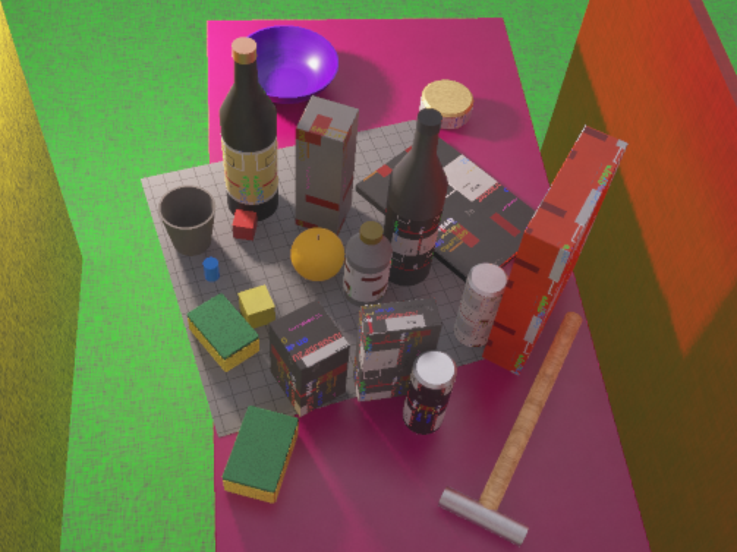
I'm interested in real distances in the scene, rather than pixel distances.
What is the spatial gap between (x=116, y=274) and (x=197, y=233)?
92.2 centimetres

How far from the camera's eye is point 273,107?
1.231m

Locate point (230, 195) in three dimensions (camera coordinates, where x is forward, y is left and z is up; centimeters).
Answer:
(133.7, 19.9, 11.6)

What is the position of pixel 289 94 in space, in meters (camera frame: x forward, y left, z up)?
(1.519, 0.129, 0.297)

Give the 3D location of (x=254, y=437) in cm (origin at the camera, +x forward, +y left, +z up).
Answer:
(112.6, 14.0, -19.7)

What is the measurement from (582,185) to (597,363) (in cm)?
30.5

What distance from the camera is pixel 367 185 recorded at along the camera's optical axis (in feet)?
4.606

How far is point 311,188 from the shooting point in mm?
1289

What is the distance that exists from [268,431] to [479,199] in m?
0.503

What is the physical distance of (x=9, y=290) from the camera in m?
1.509

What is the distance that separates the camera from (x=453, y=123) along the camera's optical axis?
4.887ft

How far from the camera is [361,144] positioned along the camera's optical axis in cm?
147.1

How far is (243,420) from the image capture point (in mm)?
1138

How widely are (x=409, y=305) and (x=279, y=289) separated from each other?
27.1 centimetres

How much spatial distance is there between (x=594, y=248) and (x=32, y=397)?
3.422 ft

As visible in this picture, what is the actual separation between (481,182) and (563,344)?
308 millimetres

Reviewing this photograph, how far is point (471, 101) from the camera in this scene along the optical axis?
1.495m

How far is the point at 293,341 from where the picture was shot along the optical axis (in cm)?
111.1
